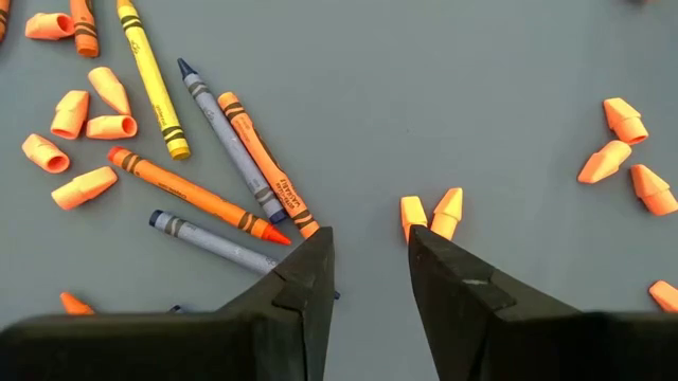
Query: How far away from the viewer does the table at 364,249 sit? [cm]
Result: 16.0
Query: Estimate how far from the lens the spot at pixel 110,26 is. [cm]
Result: 17.1
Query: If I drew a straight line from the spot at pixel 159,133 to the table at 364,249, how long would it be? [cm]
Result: 11.2
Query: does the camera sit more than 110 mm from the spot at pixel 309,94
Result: yep
